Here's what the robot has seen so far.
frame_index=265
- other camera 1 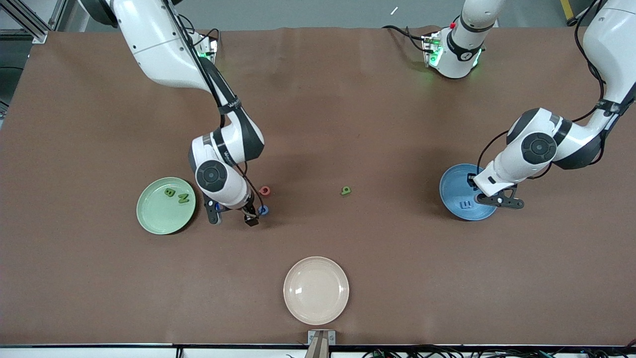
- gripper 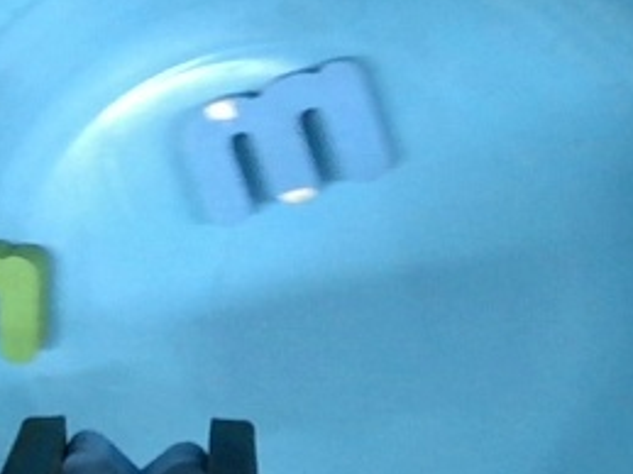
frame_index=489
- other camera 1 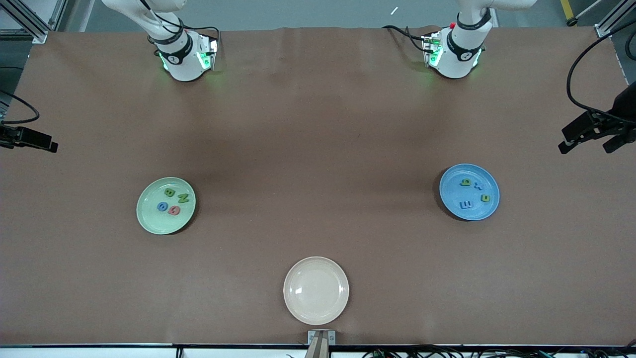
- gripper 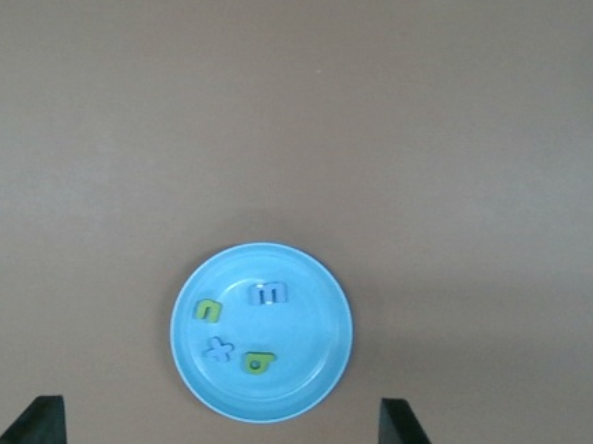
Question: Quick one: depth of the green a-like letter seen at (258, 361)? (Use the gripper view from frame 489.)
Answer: Approx. 59.9 cm.

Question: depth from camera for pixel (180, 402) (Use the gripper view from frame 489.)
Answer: Approx. 59.7 cm.

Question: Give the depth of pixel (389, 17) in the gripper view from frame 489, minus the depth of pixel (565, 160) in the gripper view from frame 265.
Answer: 44.5 cm.

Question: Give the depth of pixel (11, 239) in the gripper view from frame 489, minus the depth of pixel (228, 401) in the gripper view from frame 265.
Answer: 37.2 cm.

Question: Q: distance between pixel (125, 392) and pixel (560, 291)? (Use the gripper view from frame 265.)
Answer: Approx. 9.3 cm.

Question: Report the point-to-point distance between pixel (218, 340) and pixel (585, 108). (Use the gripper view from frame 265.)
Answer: Approx. 8.7 cm.

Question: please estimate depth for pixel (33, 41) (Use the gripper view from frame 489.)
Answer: Approx. 58.6 cm.

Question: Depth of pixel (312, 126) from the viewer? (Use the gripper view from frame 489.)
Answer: Approx. 62.1 cm.

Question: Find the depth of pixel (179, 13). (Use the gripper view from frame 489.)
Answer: Approx. 60.6 cm.

